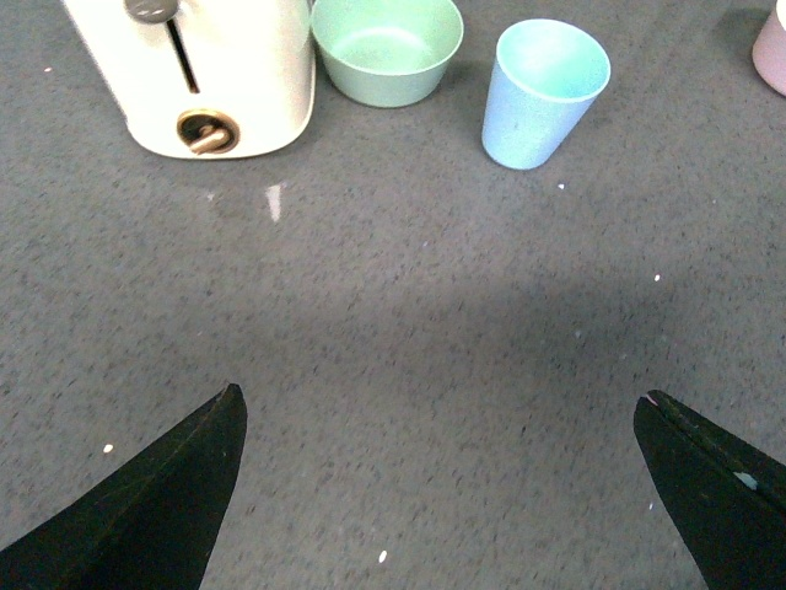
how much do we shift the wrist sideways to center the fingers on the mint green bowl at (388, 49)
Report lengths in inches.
0.5 inches to the left
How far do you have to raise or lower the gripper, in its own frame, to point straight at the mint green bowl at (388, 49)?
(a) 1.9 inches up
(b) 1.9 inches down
(a) 1.9 inches up
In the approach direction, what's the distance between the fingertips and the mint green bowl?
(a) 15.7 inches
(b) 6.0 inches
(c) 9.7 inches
(a) 15.7 inches
